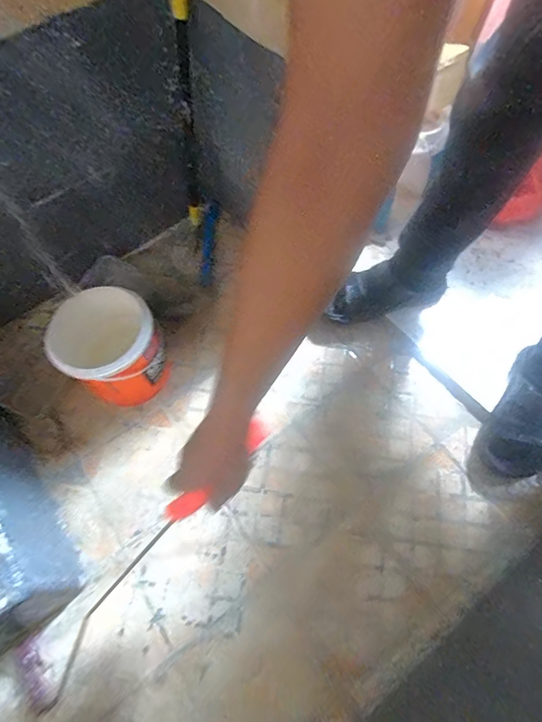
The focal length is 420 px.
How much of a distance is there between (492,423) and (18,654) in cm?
91.8

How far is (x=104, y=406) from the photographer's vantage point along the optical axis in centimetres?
90.1

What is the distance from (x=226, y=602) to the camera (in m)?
0.73

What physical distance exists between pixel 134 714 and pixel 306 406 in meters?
0.59

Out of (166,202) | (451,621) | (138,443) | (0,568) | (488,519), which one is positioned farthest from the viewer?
(166,202)

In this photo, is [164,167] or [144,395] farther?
[164,167]

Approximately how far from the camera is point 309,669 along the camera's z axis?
684mm

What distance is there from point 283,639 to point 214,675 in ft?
0.40

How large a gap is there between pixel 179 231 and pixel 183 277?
0.446 ft

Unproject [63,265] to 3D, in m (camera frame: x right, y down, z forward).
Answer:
(-0.484, -0.224, 0.975)

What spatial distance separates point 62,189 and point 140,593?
81.0 centimetres

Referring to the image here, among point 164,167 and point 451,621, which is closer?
point 451,621

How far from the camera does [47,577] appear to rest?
63.5cm

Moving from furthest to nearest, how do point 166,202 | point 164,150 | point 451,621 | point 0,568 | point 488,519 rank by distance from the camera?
point 166,202 > point 164,150 > point 488,519 > point 451,621 > point 0,568

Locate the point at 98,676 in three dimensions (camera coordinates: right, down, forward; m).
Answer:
(-0.286, 0.523, 0.693)

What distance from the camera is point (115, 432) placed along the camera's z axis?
34.83 inches

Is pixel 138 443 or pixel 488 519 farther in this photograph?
pixel 138 443

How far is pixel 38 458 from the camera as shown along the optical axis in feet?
2.73

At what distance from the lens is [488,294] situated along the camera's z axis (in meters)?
0.97

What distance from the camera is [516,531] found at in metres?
0.73

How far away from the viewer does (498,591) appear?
68.3cm

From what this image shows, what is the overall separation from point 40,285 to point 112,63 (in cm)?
48.9

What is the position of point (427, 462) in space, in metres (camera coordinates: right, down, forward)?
(0.305, 0.198, 0.814)
